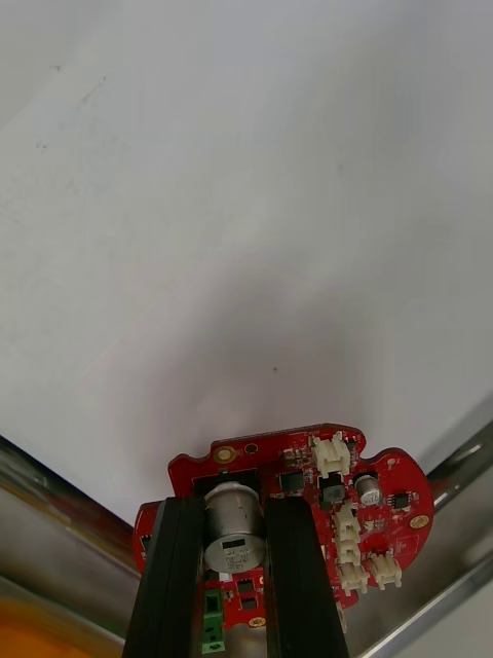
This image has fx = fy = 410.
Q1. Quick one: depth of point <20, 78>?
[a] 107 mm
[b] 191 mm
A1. a

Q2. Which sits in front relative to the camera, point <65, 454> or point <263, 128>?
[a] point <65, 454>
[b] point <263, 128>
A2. b

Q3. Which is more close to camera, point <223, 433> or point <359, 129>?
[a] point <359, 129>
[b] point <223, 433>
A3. a

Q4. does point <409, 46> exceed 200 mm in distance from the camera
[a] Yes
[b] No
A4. b

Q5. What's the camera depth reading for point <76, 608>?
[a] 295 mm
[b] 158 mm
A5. b

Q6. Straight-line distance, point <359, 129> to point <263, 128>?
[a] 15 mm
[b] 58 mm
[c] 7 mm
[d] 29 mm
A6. d

